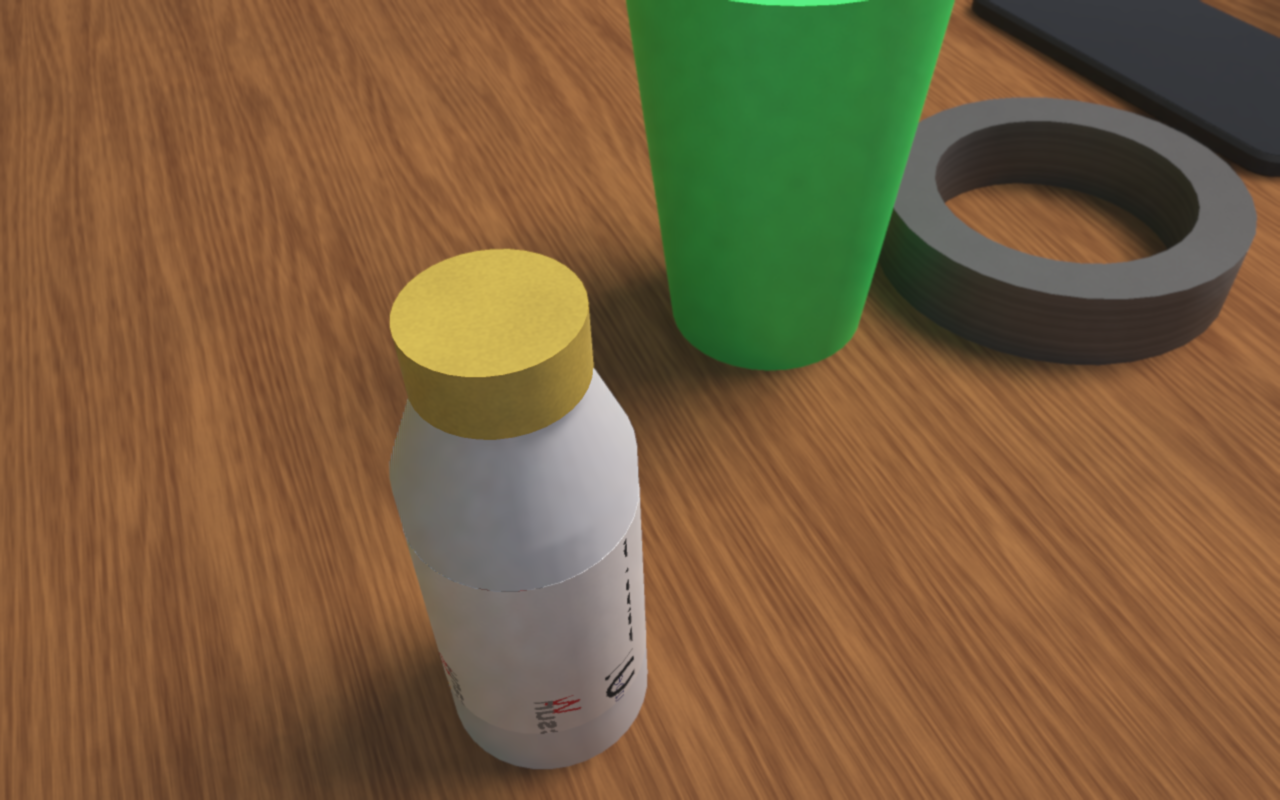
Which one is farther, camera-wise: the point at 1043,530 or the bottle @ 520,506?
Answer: point at 1043,530
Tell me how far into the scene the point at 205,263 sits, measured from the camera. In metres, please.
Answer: 0.349
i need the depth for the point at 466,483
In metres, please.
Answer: 0.166
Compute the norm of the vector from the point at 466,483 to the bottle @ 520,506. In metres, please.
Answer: 0.009
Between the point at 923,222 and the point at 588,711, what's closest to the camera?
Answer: point at 588,711
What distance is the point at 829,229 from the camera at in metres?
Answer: 0.266
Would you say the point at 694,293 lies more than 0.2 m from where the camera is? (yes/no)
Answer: yes
